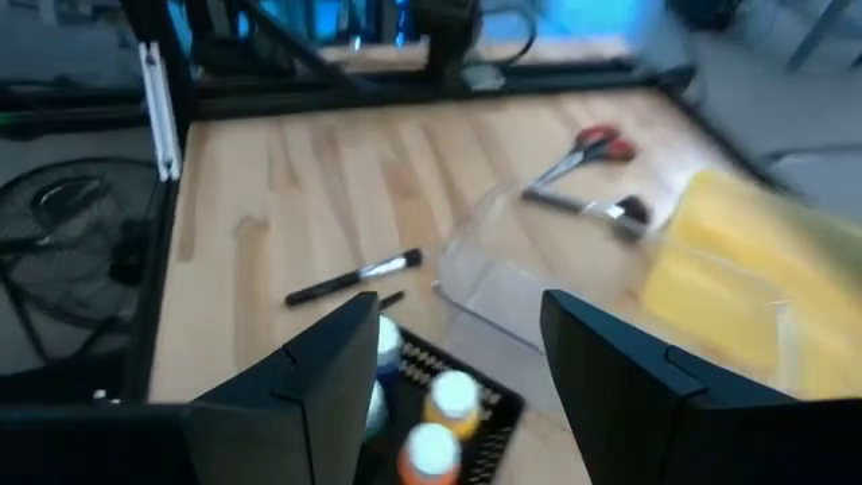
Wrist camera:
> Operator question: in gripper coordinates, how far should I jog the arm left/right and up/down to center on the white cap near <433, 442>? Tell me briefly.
It's 9 millimetres to the left and 133 millimetres down.
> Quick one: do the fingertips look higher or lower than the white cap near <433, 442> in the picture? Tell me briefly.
The fingertips are higher in the picture.
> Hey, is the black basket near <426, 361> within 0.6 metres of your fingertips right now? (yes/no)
yes
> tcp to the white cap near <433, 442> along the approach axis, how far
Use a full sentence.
Ignoring sideways offset, the white cap near <433, 442> is ahead of the fingertips along the gripper's pointing direction by 91 millimetres.
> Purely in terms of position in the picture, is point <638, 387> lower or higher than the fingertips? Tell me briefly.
In the picture, point <638, 387> appears lower than the fingertips.
